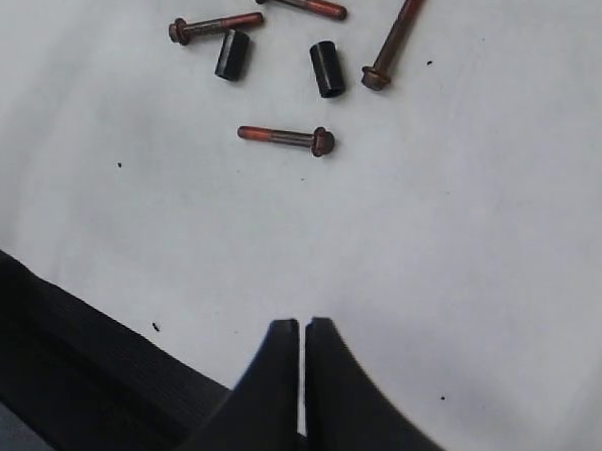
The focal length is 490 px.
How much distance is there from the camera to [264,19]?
355 mm

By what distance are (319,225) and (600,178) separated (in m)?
0.168

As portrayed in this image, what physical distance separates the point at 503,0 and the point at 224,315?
279 millimetres

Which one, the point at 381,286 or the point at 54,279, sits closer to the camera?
the point at 381,286

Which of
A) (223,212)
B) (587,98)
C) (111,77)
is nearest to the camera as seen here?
(587,98)

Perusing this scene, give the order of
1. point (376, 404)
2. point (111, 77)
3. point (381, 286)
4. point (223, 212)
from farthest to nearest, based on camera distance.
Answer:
point (111, 77) → point (223, 212) → point (381, 286) → point (376, 404)

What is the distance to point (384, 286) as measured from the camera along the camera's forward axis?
0.322 m

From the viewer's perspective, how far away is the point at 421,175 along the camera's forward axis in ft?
1.025

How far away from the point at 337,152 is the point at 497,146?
100 millimetres

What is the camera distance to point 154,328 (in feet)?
1.290

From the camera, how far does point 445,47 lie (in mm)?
306

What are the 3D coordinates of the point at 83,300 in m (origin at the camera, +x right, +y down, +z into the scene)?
(-0.183, 0.062, 0.421)

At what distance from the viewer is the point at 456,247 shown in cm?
30.5

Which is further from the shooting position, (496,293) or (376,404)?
(496,293)

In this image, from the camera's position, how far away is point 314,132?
0.326 meters

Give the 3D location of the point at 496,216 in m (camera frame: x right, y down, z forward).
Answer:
(0.116, -0.006, 0.296)

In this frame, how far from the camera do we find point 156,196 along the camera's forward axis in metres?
0.393

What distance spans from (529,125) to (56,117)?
38.0 centimetres

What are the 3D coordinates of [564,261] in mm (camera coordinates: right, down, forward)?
(148, 20, 282)

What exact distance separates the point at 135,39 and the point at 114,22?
2.8 centimetres

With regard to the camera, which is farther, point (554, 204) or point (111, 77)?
point (111, 77)

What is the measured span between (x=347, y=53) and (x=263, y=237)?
0.141 meters

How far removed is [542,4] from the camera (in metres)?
0.285
